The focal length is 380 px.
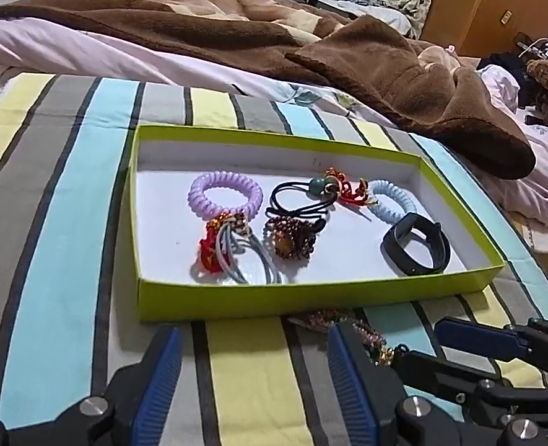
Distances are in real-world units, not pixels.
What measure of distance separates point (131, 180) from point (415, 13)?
2.622 m

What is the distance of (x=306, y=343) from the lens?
0.676ft

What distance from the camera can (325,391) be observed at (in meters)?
0.186

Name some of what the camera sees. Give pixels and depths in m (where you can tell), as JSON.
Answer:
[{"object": "striped bedspread", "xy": [41, 242], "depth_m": 0.199}, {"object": "brown blanket", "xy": [320, 55], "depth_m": 0.713}, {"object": "lime-green tray", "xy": [308, 288], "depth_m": 0.199}, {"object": "black band", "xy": [415, 245]}]

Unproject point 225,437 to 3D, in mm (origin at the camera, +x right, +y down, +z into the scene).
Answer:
(-21, 97, 152)

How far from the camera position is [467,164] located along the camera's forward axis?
2.148ft

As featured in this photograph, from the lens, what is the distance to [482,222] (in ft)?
1.251

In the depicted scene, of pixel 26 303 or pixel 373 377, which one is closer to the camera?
pixel 373 377

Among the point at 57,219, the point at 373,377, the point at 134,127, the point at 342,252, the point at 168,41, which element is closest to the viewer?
the point at 373,377

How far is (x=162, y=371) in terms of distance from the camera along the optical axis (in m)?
0.096

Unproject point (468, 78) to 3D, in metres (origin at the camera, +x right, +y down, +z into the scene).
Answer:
(0.390, -0.288, 0.651)

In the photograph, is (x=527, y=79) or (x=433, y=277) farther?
(x=527, y=79)

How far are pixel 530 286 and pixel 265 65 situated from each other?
581 mm

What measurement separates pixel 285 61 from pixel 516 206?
564 millimetres

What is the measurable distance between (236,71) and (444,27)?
2.008 metres

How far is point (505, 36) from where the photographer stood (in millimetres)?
1676

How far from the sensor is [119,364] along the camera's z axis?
163 millimetres

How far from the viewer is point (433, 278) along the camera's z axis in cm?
23.7
